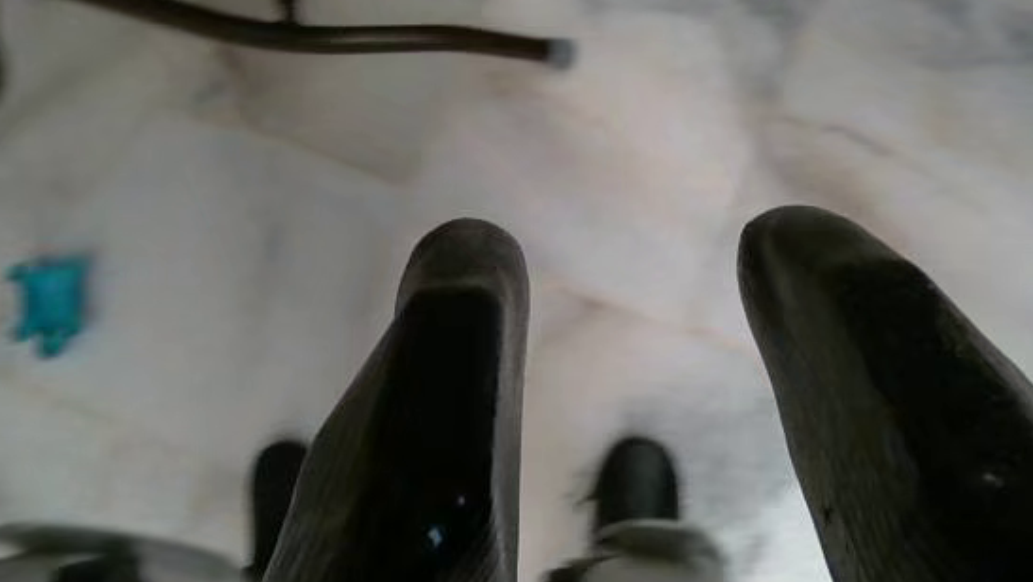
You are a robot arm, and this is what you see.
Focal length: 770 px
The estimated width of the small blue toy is 2.6 inches.
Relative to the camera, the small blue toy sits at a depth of 26.3 inches.
